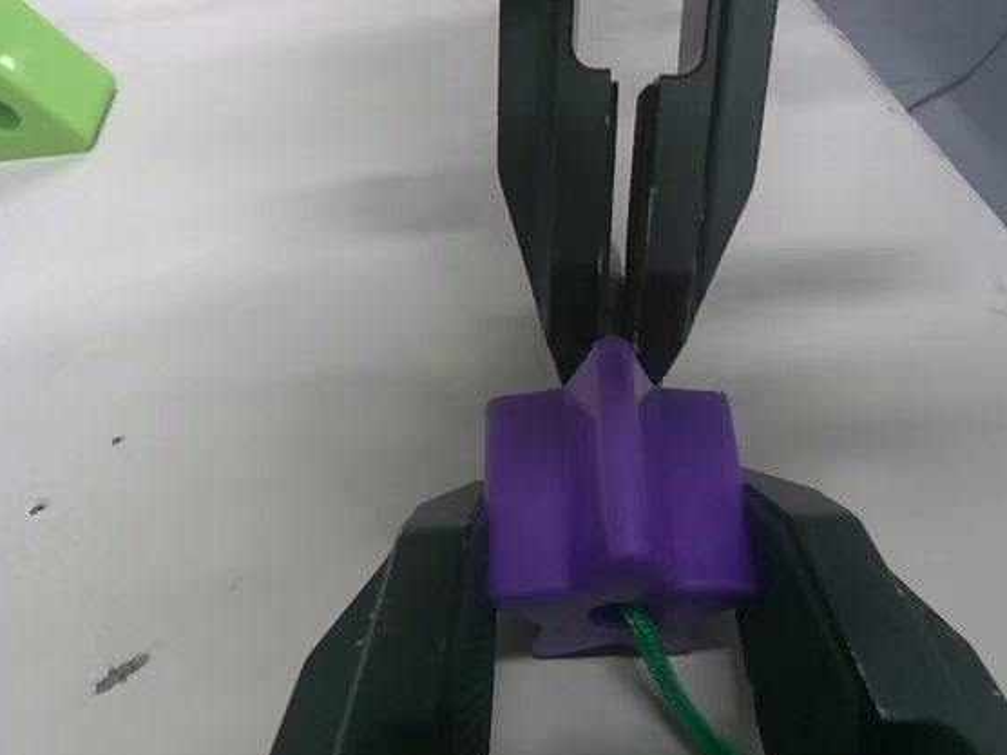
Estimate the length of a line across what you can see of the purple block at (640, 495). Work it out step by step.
Physical size ≈ 2.9 cm
Opposite edges: (488, 503), (741, 491)
Apparent size = √((741 − 488)² + (503 − 491)²) = 253 px
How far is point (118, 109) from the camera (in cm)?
18.1
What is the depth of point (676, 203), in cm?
9.5
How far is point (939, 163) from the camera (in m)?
0.155
